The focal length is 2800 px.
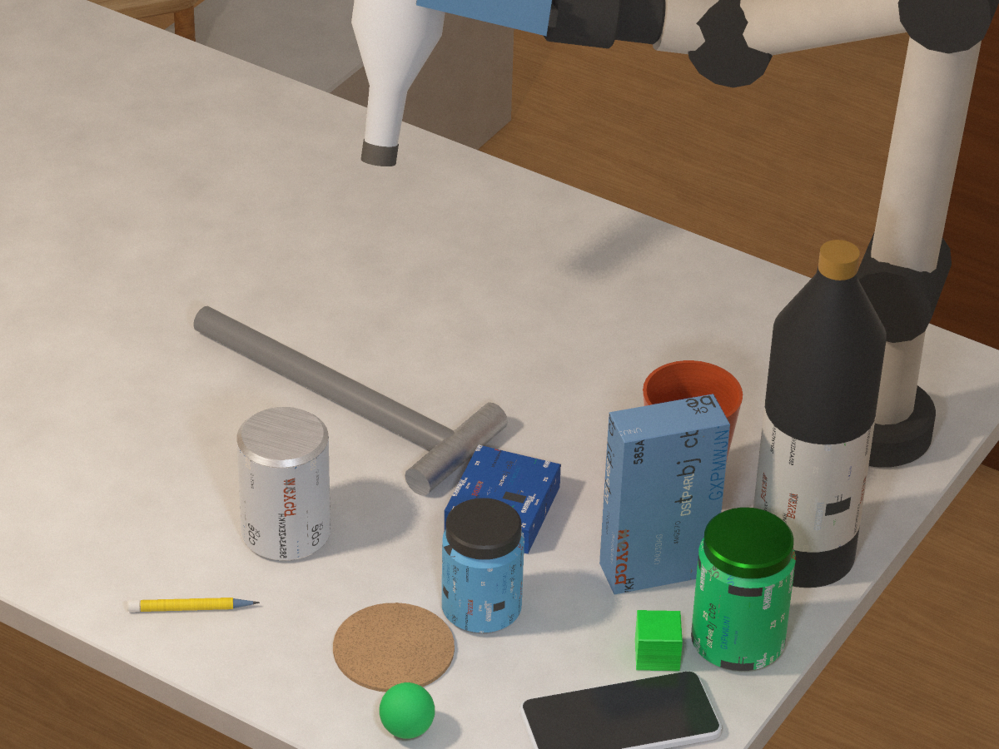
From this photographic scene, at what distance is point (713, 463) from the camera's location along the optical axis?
87.09 inches

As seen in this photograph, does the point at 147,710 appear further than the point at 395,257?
Yes

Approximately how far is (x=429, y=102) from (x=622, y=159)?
0.358m

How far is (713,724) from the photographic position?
7.069 feet

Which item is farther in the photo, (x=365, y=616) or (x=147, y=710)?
(x=147, y=710)

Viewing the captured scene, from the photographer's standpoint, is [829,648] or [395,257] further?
[395,257]

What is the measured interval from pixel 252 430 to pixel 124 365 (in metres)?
0.274

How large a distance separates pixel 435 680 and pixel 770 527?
0.946 ft

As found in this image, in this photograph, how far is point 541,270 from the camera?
2607mm

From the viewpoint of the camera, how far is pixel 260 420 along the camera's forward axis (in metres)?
2.263

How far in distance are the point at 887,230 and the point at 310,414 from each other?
1.617ft

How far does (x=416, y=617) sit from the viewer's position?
2244mm

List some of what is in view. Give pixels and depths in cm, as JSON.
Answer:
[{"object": "bottle", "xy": [822, 415], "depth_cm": 216.9}]

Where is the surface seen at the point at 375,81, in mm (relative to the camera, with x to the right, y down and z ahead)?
(-103, -243, 2323)

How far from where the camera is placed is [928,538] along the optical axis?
3.697 meters

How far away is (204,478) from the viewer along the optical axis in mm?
2372

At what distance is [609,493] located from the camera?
2.235 m

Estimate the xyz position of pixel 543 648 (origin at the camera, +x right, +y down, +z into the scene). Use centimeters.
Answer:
(3.5, 21.8, 222.5)
